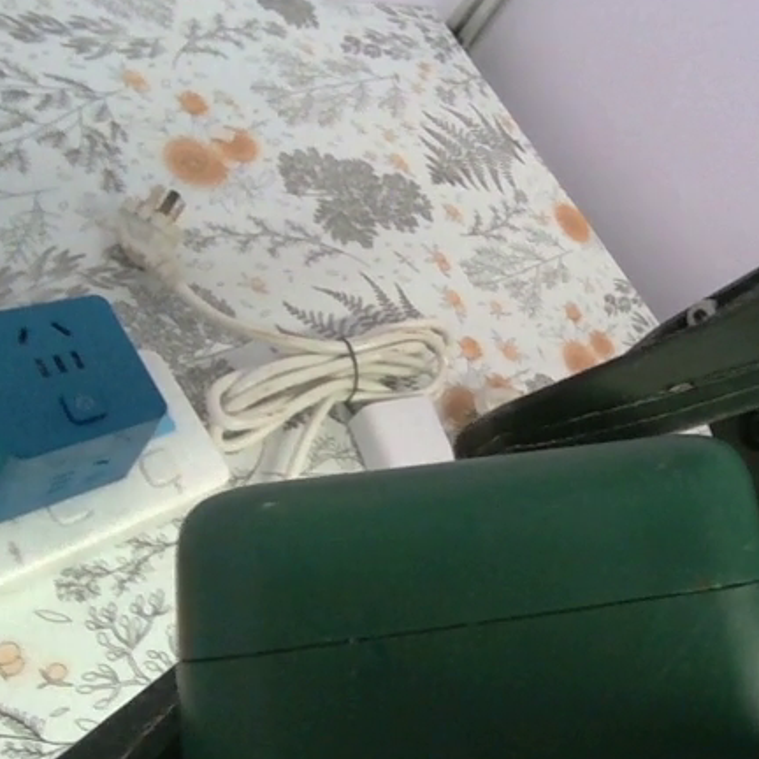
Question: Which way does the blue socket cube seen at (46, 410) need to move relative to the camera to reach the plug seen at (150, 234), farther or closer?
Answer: farther

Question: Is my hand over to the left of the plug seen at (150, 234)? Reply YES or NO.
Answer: NO

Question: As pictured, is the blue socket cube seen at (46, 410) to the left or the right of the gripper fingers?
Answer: left

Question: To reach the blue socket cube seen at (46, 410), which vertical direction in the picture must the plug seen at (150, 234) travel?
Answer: down

